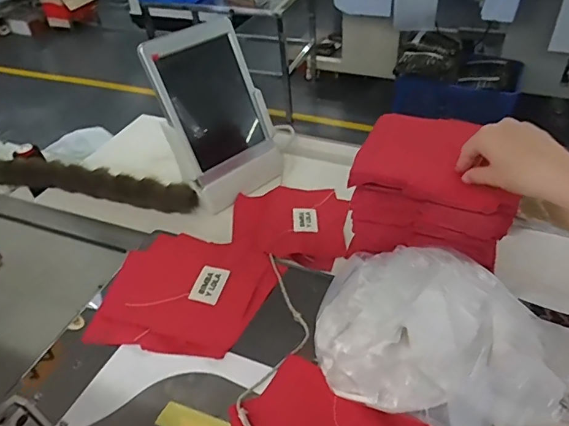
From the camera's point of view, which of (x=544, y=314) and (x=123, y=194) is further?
(x=123, y=194)

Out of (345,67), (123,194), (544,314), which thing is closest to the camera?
(544,314)

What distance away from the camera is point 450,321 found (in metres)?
0.467

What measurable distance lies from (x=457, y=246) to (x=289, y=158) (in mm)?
375

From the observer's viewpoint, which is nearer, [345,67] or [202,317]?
[202,317]

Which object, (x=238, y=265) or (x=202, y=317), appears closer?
(x=202, y=317)

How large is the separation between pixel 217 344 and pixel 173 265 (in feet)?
0.438

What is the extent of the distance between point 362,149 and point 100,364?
1.247 feet

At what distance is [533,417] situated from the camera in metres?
0.439

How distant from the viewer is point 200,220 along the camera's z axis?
2.266 ft

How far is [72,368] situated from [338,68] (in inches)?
100.37

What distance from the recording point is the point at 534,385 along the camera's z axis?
454 mm

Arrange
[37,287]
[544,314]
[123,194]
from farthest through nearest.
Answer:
[123,194] → [37,287] → [544,314]

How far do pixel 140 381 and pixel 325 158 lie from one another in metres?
0.464

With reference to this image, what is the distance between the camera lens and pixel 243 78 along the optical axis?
688 millimetres

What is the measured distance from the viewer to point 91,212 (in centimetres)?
71.5

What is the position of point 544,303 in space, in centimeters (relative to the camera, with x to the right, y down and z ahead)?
(31.4, 10.9, 53.0)

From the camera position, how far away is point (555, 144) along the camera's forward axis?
0.413 meters

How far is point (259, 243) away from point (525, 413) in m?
0.367

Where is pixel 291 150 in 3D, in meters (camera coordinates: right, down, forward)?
(0.013, -0.111, 0.812)

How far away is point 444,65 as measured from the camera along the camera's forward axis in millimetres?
2151

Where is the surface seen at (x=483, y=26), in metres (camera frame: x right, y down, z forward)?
(1.111, -1.047, 2.478)

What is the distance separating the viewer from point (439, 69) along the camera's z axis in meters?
2.192
